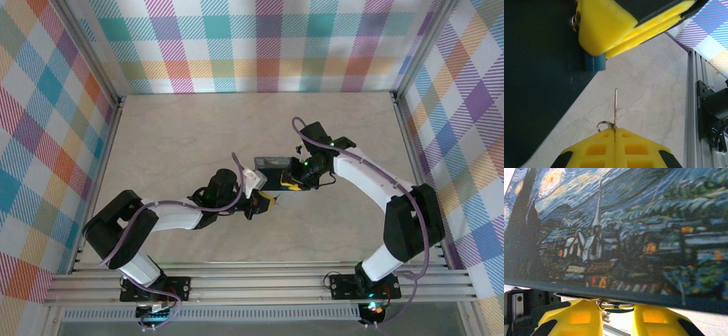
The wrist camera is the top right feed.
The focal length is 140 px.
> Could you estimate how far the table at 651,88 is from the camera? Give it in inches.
11.7
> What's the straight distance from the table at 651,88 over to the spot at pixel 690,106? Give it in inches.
4.9
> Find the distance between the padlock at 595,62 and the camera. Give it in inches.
3.8
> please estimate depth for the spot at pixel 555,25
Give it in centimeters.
8.2
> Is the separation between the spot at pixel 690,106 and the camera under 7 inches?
nope
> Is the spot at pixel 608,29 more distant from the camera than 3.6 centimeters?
yep
